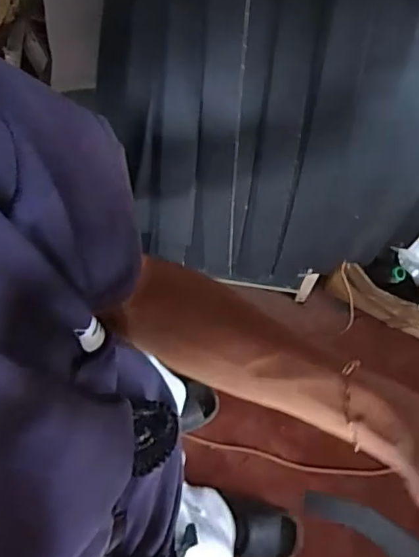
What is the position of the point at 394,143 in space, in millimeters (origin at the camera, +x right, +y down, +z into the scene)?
(174, -129, 439)

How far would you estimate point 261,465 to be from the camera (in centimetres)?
142.2

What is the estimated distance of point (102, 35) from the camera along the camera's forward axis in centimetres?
50.1

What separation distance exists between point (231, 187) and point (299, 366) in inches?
7.75

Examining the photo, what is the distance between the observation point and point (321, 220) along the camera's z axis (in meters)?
0.568

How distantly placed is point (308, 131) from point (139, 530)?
378 millimetres

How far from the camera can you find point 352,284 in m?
1.259

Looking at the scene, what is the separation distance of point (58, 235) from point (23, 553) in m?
0.153

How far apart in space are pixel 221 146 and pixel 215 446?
114.3 centimetres

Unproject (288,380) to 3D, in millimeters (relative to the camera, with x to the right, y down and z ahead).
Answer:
(53, 61, 345)

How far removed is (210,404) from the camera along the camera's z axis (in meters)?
1.466

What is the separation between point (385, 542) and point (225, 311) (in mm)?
1151

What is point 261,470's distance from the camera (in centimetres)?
141.7

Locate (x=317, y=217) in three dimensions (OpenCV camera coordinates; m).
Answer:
(0.126, -0.076, 0.562)

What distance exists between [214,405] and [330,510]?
373 millimetres

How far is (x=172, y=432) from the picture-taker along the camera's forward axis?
0.509 metres

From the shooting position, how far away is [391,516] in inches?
51.45

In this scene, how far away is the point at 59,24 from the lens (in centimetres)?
65.8
